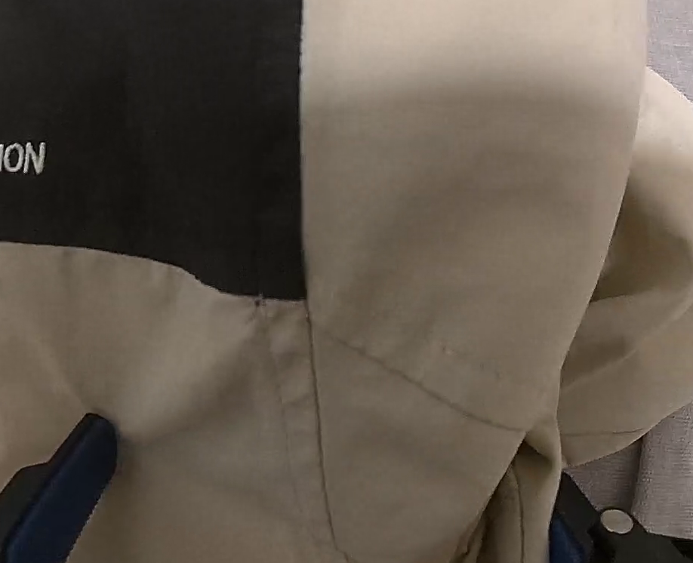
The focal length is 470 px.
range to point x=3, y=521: 6 cm
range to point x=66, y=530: 7 cm
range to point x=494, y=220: 7 cm
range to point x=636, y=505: 11 cm
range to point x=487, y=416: 8 cm
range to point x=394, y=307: 8 cm
